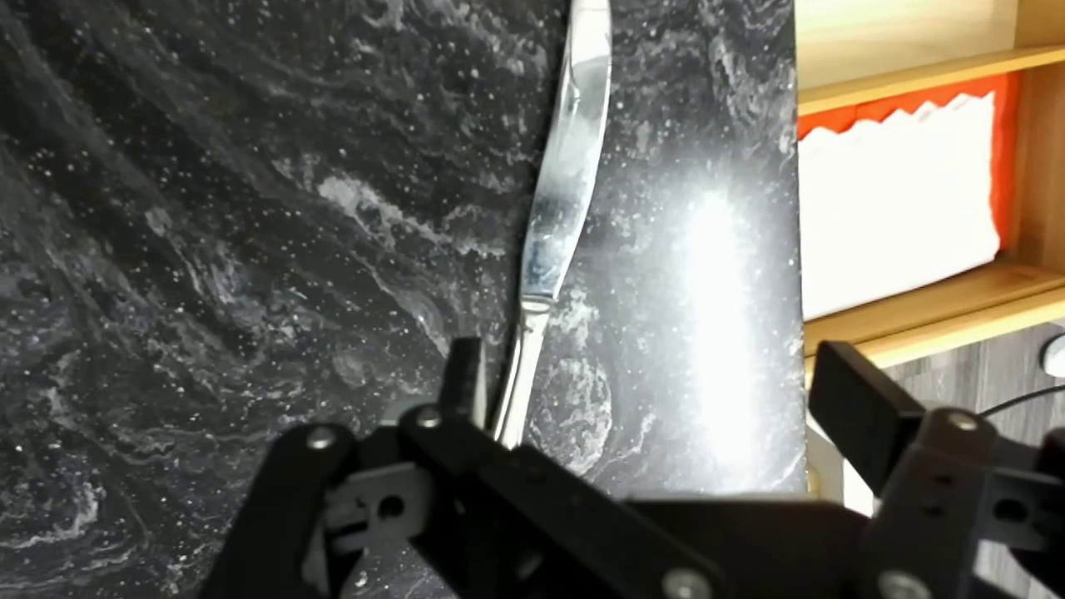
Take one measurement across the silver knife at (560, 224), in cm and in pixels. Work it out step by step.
True size ≈ 2.0 cm
Endpoints: (530, 218), (581, 228)
Size in pixels = √((581 − 530)² + (228 − 218)²) = 52 px
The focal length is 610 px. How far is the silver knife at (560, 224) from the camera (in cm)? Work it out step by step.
Depth = focal length × true size / size in pixels = 610 × 2.0 / 52 = 23.5 cm
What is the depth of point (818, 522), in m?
0.092
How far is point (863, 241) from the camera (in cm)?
41.2
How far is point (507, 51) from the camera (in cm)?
20.7
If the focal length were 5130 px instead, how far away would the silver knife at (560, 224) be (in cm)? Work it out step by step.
Depth = focal length × true size / size in pixels = 5130 × 2.0 / 52 = 197.3 cm
